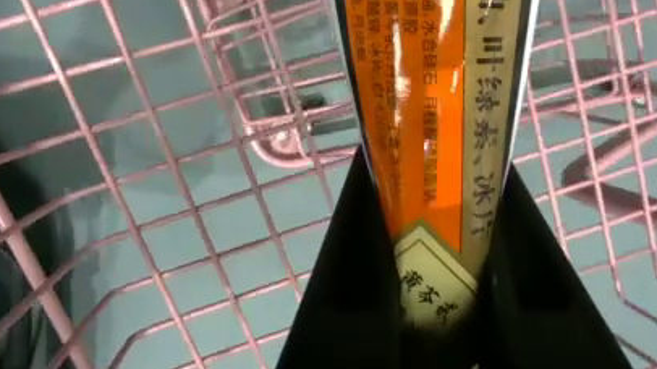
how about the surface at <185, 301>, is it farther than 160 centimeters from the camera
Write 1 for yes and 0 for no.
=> 0
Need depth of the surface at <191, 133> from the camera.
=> The depth at the surface at <191, 133> is 79.2 centimeters.
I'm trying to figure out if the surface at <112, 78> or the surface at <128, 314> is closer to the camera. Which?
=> The nearer to the camera, of the surface at <112, 78> and the surface at <128, 314>, is the surface at <112, 78>.
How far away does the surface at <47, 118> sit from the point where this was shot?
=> The camera is separated from the surface at <47, 118> by 79.1 centimeters.
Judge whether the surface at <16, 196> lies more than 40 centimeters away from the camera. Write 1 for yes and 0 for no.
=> 1
